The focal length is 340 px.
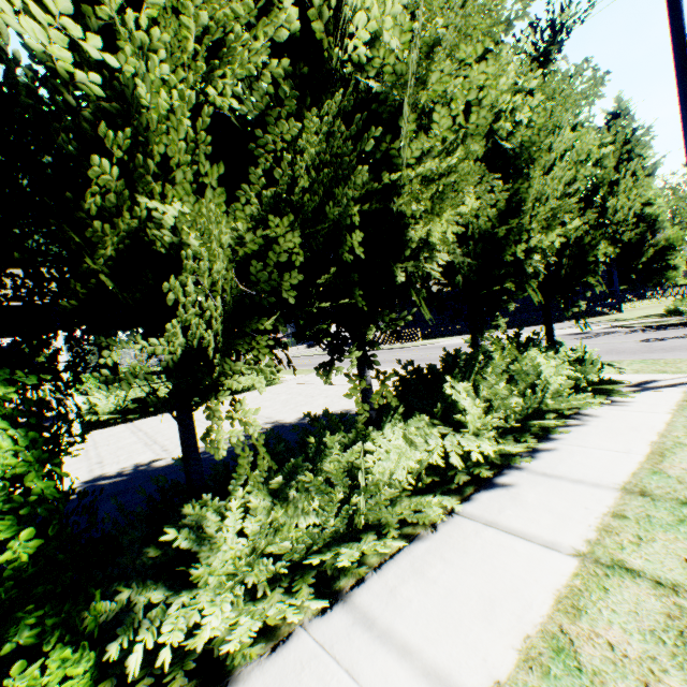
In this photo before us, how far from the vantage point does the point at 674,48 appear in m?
6.20

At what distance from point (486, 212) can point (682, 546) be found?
3.00 meters

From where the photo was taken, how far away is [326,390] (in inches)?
511

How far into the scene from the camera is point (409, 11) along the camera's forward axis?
13.1 feet

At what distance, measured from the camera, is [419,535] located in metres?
3.22

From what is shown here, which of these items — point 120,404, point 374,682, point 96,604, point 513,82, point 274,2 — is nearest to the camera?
point 374,682

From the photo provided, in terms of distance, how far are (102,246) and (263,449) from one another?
1.60 meters

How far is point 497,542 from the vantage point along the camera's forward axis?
294 centimetres

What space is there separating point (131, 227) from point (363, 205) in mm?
1860

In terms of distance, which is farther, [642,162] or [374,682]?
[642,162]

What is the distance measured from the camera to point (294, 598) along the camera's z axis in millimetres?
2572

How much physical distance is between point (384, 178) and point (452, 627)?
119 inches

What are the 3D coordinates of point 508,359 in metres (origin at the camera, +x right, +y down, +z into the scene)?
(2.38, 0.23, 4.97)

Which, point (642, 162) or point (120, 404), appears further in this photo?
point (642, 162)

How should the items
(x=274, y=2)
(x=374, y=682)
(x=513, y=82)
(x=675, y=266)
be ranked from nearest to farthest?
(x=374, y=682)
(x=274, y=2)
(x=513, y=82)
(x=675, y=266)

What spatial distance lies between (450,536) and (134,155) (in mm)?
3822

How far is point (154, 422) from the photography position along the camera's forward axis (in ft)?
39.7

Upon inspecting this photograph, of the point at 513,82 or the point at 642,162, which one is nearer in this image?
the point at 513,82

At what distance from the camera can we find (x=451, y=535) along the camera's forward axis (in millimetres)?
3145

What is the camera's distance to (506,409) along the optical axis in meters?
4.64

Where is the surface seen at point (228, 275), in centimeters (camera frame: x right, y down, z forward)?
(-63, -37, 186)

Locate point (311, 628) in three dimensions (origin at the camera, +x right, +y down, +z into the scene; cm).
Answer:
(-22, 198, 238)

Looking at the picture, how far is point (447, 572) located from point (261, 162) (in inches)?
134
